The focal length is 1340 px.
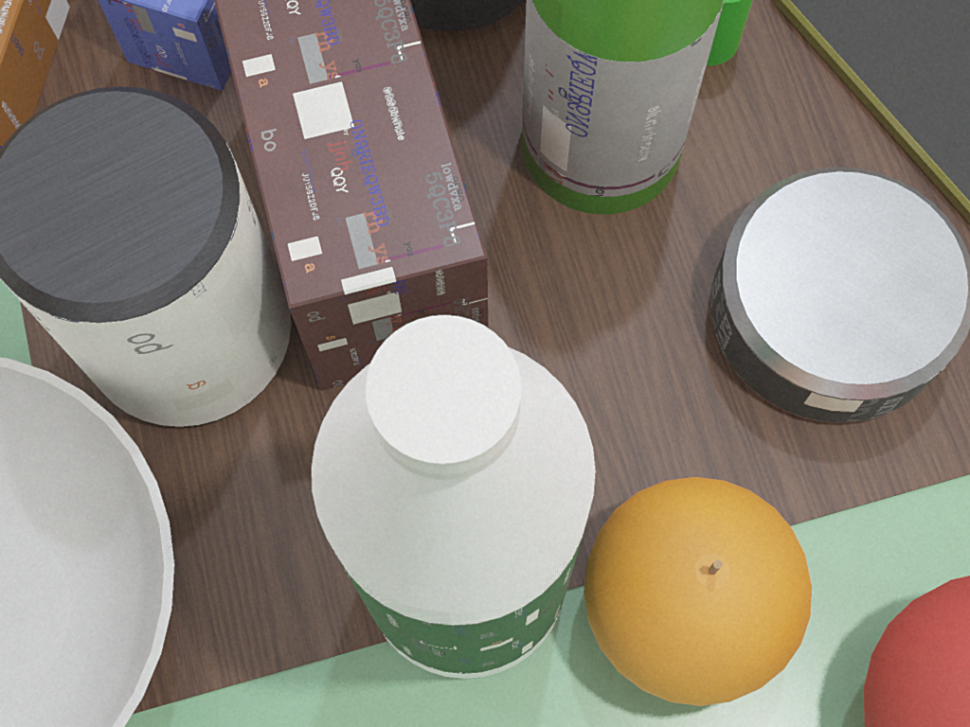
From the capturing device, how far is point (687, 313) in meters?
0.48

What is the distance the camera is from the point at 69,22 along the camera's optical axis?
524 millimetres

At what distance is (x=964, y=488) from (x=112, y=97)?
1.007ft

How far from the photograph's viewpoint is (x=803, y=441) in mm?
466

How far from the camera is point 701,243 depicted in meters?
0.49

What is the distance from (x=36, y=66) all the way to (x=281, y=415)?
16.6 cm

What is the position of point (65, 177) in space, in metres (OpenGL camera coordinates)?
(-0.118, 0.053, -0.379)

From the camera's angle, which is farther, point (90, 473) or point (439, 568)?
point (90, 473)

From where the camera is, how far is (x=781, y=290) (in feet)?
1.47

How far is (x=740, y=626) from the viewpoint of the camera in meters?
0.39

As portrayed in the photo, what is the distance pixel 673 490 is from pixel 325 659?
5.14 inches

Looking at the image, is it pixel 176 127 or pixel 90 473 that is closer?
pixel 176 127

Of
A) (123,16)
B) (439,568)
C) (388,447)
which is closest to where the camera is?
(388,447)

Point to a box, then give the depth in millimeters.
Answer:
[353,173], 412 millimeters

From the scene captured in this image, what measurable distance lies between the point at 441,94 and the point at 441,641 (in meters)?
0.24

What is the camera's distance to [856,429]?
467mm

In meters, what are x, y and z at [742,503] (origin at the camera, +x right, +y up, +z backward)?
(0.077, -0.042, -0.402)

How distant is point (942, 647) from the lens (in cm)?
38.0
